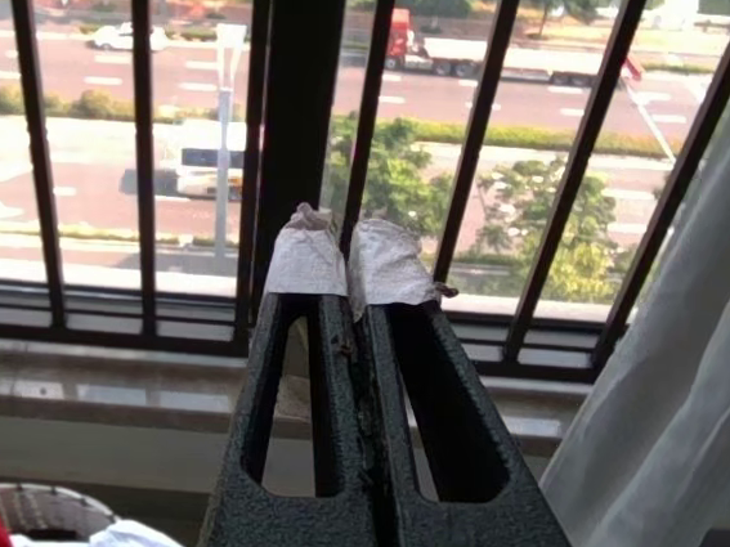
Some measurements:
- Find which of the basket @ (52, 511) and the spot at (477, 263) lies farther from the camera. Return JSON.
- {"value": "spot at (477, 263)"}
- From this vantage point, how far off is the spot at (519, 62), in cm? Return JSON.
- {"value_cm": 96.0}
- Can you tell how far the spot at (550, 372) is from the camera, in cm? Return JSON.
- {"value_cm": 122.8}
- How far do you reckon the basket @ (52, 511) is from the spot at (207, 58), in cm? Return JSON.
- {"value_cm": 55.8}
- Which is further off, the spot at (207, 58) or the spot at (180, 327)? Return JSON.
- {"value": "spot at (180, 327)"}
